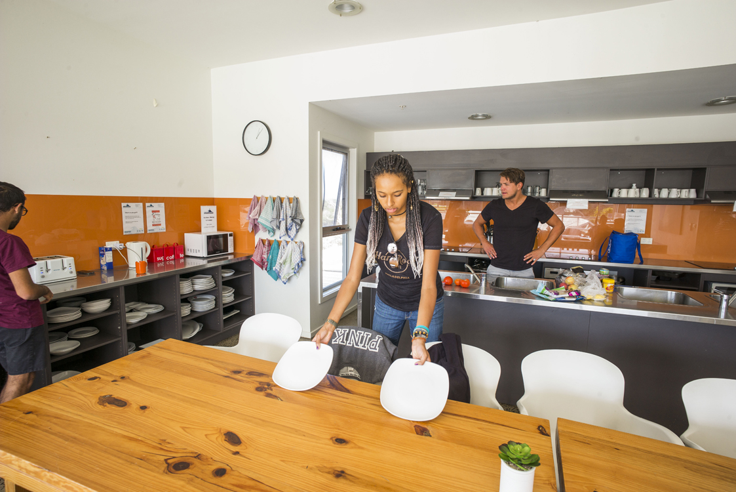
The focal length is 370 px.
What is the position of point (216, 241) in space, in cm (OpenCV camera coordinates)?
(-158, -5, 386)

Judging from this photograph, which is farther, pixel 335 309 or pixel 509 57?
pixel 509 57

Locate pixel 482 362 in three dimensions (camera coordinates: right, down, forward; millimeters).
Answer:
(523, 530, 1687)

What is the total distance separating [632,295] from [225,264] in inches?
138

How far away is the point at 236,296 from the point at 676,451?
3.86 meters

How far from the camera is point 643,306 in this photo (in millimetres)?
2314

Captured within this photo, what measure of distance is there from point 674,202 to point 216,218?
16.7 ft

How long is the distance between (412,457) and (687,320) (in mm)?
2067

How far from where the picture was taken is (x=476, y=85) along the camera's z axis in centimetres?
308

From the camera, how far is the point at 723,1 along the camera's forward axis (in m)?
2.46

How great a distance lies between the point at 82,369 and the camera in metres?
2.87

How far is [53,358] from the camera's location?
2379 mm

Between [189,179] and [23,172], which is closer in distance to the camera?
[23,172]

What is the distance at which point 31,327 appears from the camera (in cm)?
211

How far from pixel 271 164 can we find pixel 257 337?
2.36 metres

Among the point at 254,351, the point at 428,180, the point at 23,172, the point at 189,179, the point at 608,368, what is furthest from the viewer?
the point at 428,180

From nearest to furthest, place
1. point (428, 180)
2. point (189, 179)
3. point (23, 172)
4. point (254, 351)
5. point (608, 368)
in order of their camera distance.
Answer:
point (608, 368)
point (254, 351)
point (23, 172)
point (189, 179)
point (428, 180)

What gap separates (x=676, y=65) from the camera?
262cm

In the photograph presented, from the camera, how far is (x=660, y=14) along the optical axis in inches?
102

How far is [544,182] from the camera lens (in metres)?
4.71

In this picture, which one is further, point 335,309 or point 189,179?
point 189,179

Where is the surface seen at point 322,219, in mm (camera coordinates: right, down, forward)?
(-511, -296, 4121)

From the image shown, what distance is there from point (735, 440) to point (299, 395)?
5.24 feet
